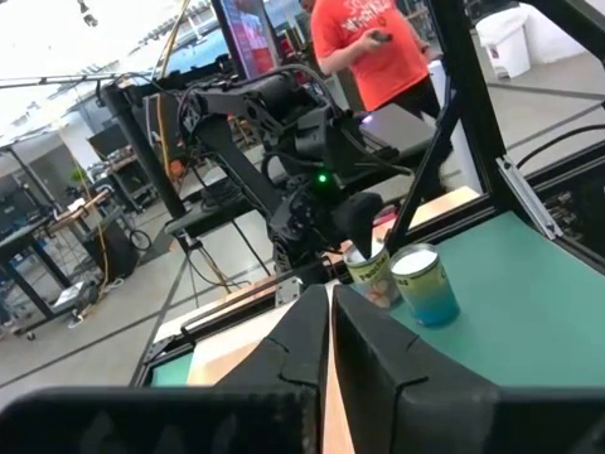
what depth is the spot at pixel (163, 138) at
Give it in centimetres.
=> 109.7
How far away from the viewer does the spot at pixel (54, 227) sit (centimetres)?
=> 422.5
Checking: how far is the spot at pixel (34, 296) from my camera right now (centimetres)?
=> 415.1
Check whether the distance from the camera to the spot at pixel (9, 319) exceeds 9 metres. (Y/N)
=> N
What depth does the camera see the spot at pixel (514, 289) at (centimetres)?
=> 55.1
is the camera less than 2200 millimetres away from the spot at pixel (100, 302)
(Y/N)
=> N
